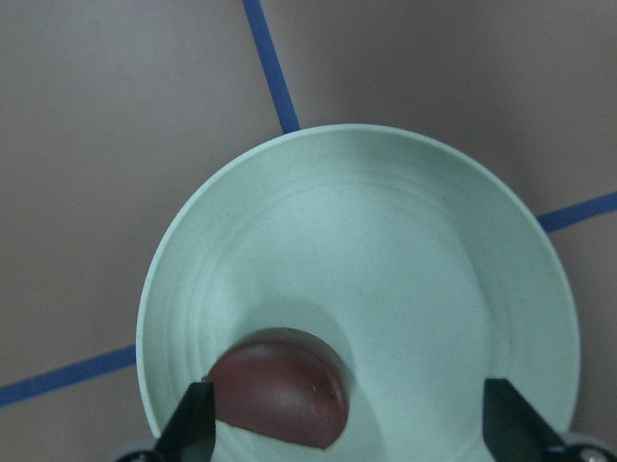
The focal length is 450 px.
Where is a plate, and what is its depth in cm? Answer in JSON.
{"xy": [367, 238], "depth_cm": 23.3}
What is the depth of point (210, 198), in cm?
21.7
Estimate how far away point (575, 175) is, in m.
0.24
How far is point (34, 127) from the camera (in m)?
0.25
